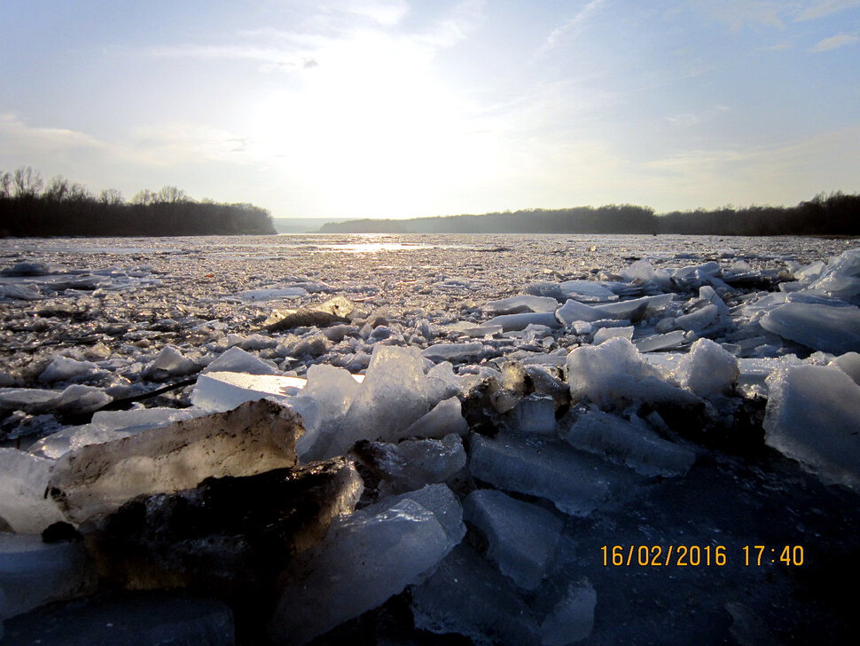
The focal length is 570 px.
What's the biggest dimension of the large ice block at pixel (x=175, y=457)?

18.7 in.

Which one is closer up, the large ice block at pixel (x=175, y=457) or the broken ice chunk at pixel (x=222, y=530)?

The broken ice chunk.

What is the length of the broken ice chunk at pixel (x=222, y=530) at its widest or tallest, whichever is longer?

17.1 in.

